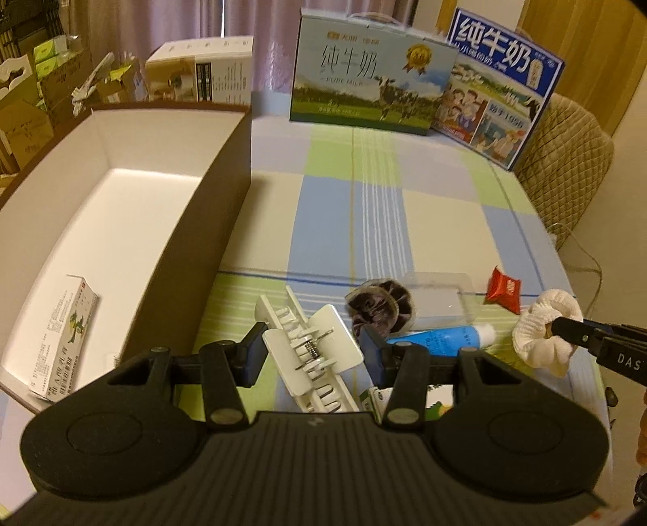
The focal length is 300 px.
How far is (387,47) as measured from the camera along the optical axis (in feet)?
1.287

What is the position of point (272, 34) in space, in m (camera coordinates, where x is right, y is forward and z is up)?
(-0.205, 1.100, 1.013)

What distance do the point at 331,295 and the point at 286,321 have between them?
0.515 feet

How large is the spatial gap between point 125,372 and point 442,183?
491mm

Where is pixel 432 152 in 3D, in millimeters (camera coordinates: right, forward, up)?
(216, 514, 195)

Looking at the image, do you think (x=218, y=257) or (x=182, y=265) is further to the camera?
(x=218, y=257)

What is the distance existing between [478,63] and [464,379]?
58.8 centimetres

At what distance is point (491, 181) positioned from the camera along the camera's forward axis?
49.2 cm

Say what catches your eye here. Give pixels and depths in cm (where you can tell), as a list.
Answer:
- small printed carton (65, 342): 19.4 cm
- counter (259, 227): 34.8 cm
- clear plastic case (439, 295)
- dark velvety scrunchie (380, 308): 25.8 cm
- blue tube (441, 338): 27.8 cm

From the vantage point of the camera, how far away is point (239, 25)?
1.043 m

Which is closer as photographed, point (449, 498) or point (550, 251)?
point (449, 498)

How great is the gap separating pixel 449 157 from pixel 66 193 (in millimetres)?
631

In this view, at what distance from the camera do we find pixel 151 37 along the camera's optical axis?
1028 mm

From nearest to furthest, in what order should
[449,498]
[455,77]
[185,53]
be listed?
[449,498]
[185,53]
[455,77]

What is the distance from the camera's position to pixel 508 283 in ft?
1.036

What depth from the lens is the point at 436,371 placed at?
0.086 m

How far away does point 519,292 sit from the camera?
32.7 cm

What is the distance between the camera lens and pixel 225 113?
30.6 centimetres
